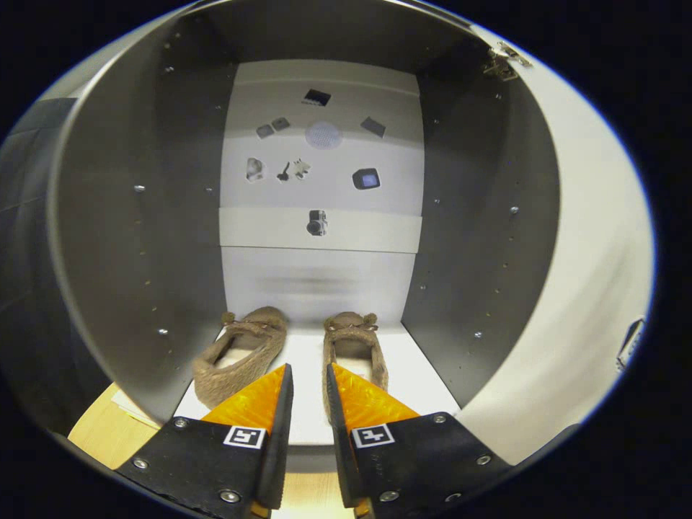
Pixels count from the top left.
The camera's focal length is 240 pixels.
Estimate the distance between the camera and the spot at (218, 330). Use a full sentence. -> The spot at (218, 330) lies at roughly 12.9 inches from the camera.
Depth ordering question: the spot at (481, 233) in front of the spot at (350, 270) relative to the camera? Answer yes or no. -> Yes
Need depth of the spot at (399, 200) from the camera. Use a full sentence. -> The camera's distance to the spot at (399, 200) comes out to 14.8 inches.
Depth to the spot at (497, 245), please. Use a full sentence. -> The range from the camera to the spot at (497, 245) is 8.6 inches.
Tell me: the spot at (222, 380) or the spot at (453, 305), which is nearer the camera? Use a full sentence. -> In the comparison between the spot at (222, 380) and the spot at (453, 305), the closer to the camera is the spot at (222, 380).
So how far is the spot at (399, 200) from the spot at (453, 305)? Use a full sentence. -> From the spot at (399, 200) to the spot at (453, 305) it is 8.1 inches.
